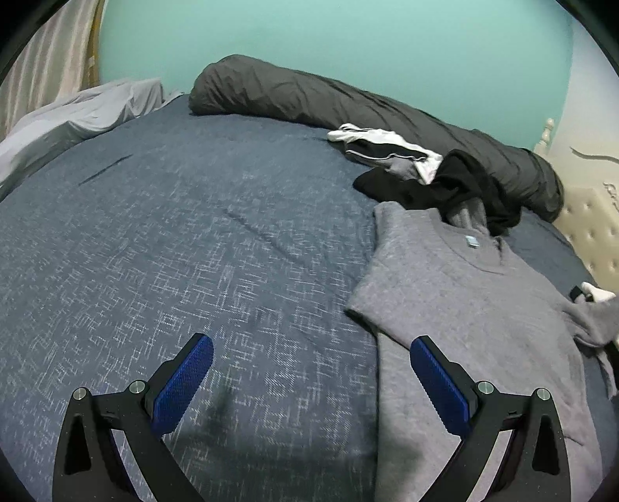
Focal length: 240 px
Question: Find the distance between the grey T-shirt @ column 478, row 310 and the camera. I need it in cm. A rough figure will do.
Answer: 24 cm

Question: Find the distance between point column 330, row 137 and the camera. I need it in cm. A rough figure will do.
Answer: 57 cm

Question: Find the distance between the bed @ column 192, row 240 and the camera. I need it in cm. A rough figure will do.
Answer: 24 cm

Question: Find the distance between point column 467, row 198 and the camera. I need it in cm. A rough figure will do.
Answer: 37 cm

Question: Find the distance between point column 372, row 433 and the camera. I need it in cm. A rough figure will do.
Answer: 13 cm

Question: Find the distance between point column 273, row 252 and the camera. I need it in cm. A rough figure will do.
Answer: 25 cm

